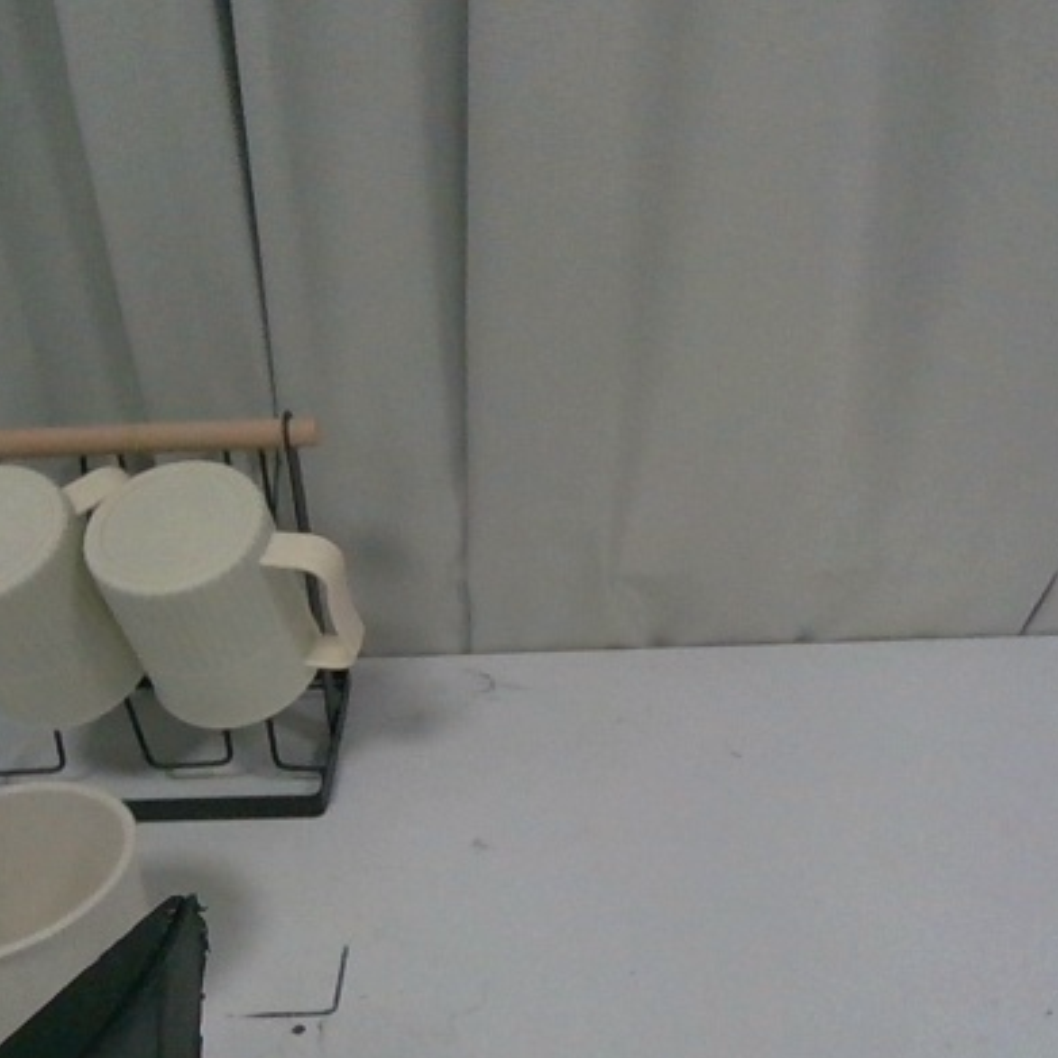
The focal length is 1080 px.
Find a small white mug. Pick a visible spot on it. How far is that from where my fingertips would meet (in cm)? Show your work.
Where the fingertips would meet: at (597, 901), depth ~ 10.0 cm
Small white mug: at (196, 572), depth ~ 42.4 cm
Ahead = object depth - fingertip depth = 42.4 - 10.0 = 32.4 cm
Right of the fingertips ~ -13.3 cm
Down from the fingertips ~ -5.7 cm
Distance = sqrt(ahead**2 + right**2 + down**2) = sqrt(32.4**2 + (-13.3)**2 + (-5.7)**2) = 35.5 cm
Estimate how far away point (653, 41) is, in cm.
45.1
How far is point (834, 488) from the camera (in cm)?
58.7
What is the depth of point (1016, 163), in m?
0.484
